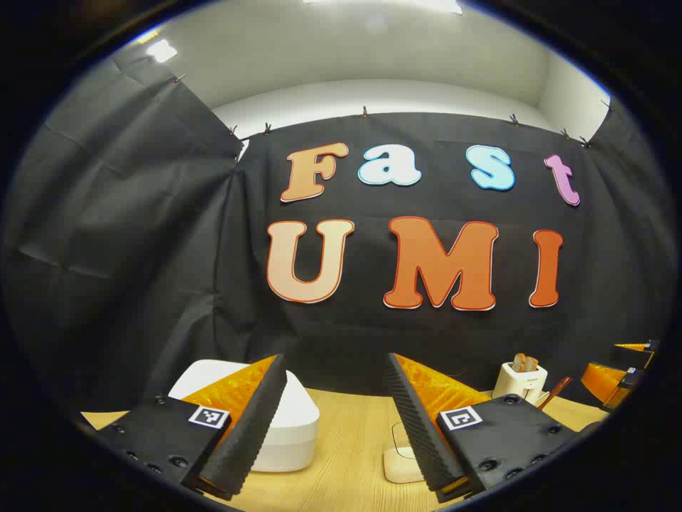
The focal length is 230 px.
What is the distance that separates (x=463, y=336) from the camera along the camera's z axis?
0.599m

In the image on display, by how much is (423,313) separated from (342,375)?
36.7cm

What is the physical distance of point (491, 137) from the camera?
0.698 m

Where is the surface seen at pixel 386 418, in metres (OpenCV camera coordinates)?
(0.139, 0.545, 0.503)

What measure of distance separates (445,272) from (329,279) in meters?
0.367

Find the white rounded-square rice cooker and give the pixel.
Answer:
[290, 423]

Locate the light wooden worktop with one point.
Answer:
(347, 441)

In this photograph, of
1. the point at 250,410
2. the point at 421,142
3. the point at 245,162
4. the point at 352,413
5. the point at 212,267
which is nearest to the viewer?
the point at 250,410

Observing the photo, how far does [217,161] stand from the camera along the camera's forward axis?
1005 mm

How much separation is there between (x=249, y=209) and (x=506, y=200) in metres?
1.079

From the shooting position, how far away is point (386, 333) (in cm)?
66.6

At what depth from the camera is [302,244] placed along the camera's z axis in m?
0.803

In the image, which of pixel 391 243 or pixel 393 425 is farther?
pixel 391 243

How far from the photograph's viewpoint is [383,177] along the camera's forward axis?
2.590ft

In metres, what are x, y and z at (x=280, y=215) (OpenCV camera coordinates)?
(-0.248, -0.191, 0.896)

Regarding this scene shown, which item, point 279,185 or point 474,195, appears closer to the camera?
point 474,195

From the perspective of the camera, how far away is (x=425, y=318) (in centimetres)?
64.6

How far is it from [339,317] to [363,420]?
0.389 meters

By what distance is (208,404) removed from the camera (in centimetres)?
7.0

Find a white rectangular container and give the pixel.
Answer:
[398,462]
